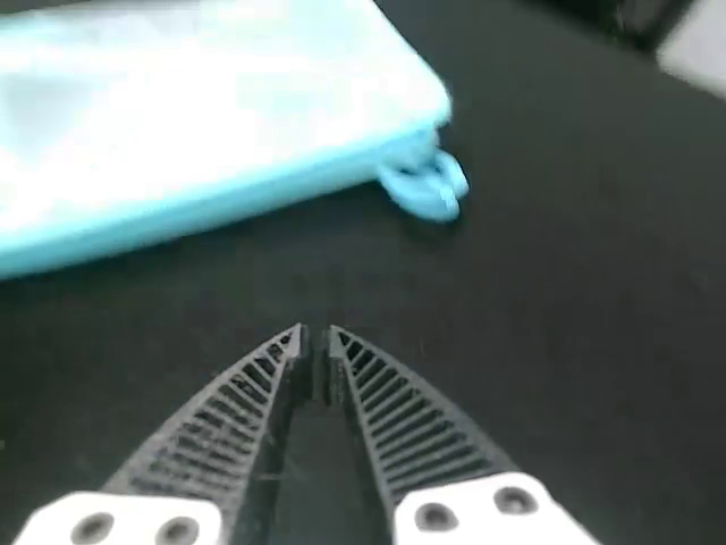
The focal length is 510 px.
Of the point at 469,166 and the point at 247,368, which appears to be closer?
the point at 247,368

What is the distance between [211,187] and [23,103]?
99 millimetres

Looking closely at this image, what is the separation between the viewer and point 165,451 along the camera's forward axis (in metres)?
0.091

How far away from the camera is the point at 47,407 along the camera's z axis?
172 mm

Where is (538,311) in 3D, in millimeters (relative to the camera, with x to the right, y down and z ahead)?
(77, 18, 216)

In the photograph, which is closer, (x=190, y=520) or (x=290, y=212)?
(x=190, y=520)

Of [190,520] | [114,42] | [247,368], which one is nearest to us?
[190,520]

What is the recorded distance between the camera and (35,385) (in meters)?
0.175

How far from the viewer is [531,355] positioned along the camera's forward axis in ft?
0.673

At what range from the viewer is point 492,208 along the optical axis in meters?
0.242

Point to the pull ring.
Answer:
(425, 187)

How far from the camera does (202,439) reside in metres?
0.095

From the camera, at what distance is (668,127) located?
291mm

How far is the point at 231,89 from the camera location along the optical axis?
0.846 ft

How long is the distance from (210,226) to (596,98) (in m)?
0.228

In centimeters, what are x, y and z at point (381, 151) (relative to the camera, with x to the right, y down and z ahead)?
(1.3, -5.6, 24.8)

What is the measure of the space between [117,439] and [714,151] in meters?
0.324

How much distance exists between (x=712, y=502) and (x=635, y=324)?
0.234ft
